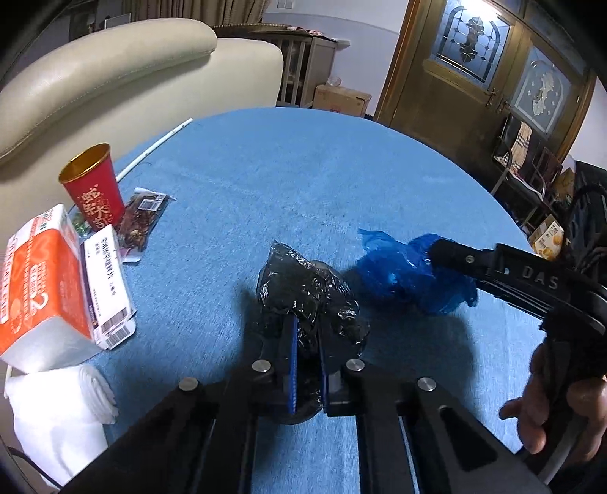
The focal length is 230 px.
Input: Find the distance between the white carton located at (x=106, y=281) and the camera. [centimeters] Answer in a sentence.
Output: The camera sees the white carton located at (x=106, y=281) at a depth of 14.1 centimeters.
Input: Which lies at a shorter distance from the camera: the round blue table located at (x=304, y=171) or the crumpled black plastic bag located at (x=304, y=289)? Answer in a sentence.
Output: Depth-wise, of the round blue table located at (x=304, y=171) and the crumpled black plastic bag located at (x=304, y=289), the nearer is the crumpled black plastic bag.
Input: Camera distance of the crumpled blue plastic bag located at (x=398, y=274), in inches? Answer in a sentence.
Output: Looking through the camera, the crumpled blue plastic bag located at (x=398, y=274) is about 6.3 inches away.
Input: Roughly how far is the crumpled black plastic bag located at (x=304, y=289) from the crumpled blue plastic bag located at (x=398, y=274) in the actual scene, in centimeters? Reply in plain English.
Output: Straight-line distance, the crumpled black plastic bag located at (x=304, y=289) to the crumpled blue plastic bag located at (x=398, y=274): 7.7 centimeters.
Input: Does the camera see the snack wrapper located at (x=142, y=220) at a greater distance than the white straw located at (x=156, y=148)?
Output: No.
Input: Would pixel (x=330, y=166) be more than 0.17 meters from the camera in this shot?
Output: Yes.
